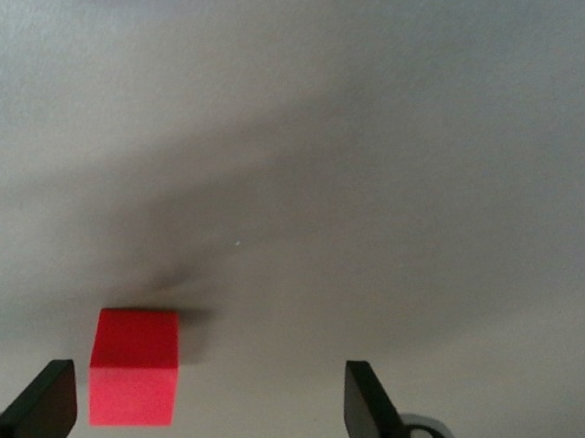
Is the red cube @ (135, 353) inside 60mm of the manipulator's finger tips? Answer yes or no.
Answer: Yes
